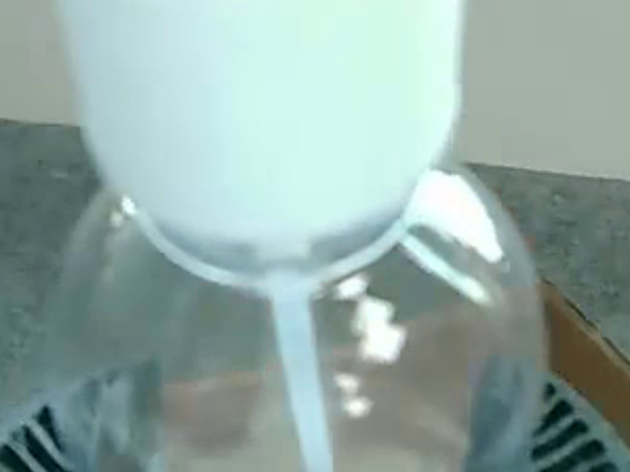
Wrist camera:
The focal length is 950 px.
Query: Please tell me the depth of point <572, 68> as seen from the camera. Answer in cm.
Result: about 43.8 cm
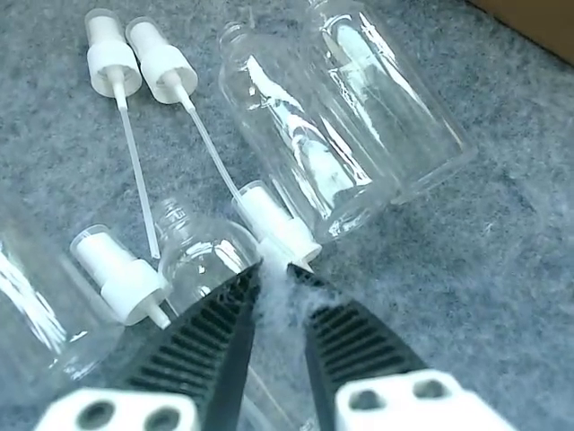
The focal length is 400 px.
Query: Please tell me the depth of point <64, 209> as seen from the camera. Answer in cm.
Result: about 19.2 cm
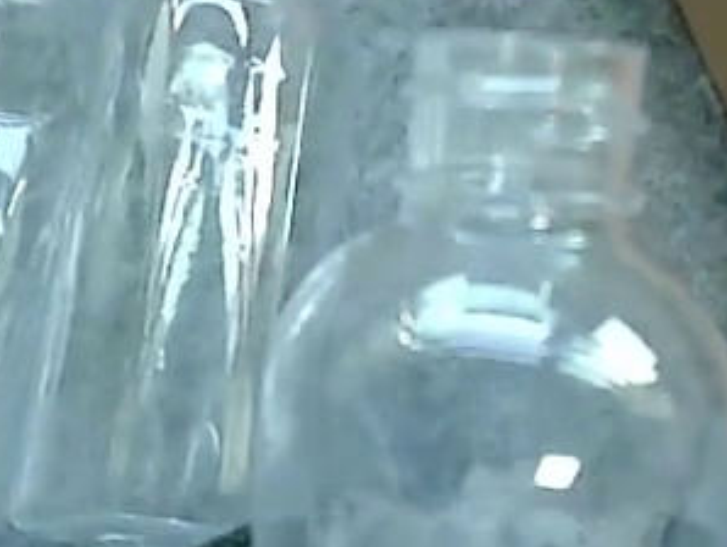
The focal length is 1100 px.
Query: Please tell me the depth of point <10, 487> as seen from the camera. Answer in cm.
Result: about 17.5 cm
